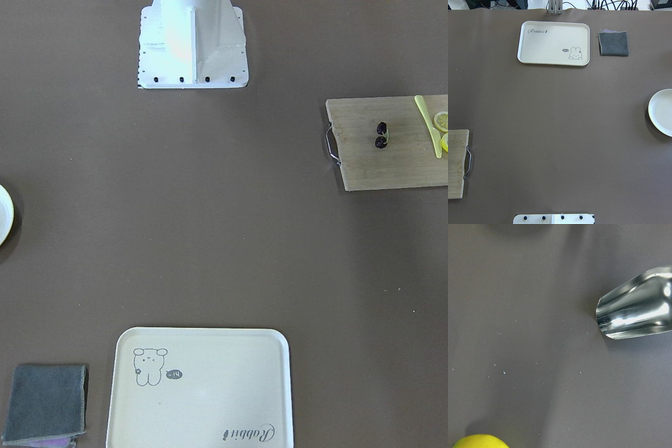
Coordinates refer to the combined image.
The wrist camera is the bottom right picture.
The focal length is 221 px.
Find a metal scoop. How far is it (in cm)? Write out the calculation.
Location: (649, 302)
Endpoints: (658, 267), (668, 331)
Size in pixels = √((668 - 658)² + (331 - 267)²) = 65 px
True size ≈ 9.5 cm
Distance = focal length · true size / size in pixels = 221 · 9.5 / 65 = 32.3 cm
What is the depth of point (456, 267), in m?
0.35
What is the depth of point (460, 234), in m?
0.36
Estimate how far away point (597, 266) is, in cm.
36.0
